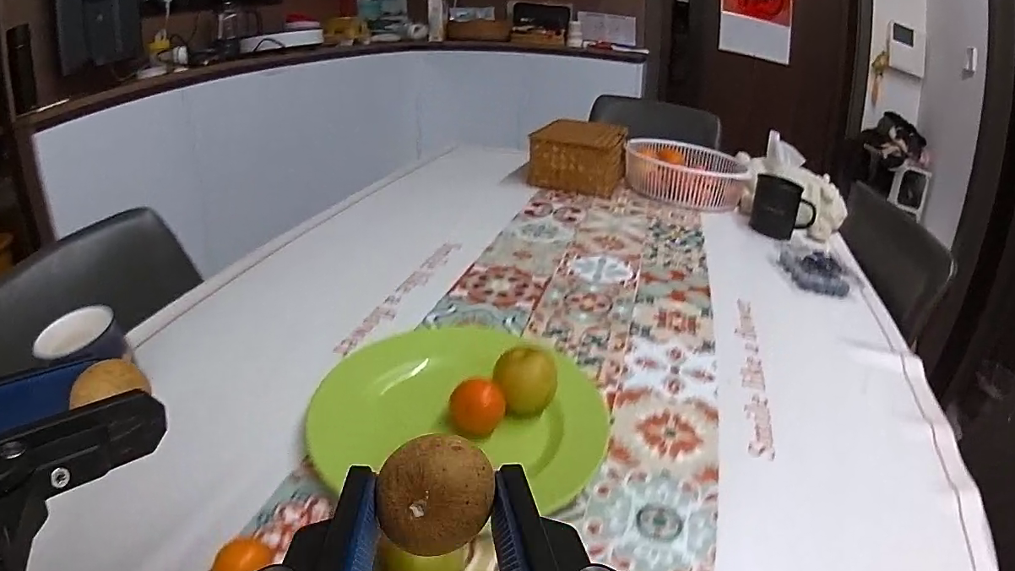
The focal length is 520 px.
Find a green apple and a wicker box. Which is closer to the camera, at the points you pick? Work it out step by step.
Green apple: pixel (528, 371), depth ≈ 36.6 cm
Wicker box: pixel (579, 157), depth ≈ 83.8 cm
Compare the depths: 36.6 < 83.8
Closer: green apple
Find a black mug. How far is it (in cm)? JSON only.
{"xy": [776, 203], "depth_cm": 70.0}
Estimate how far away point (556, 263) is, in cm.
62.5
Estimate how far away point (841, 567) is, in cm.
24.7
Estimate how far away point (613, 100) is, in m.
1.25
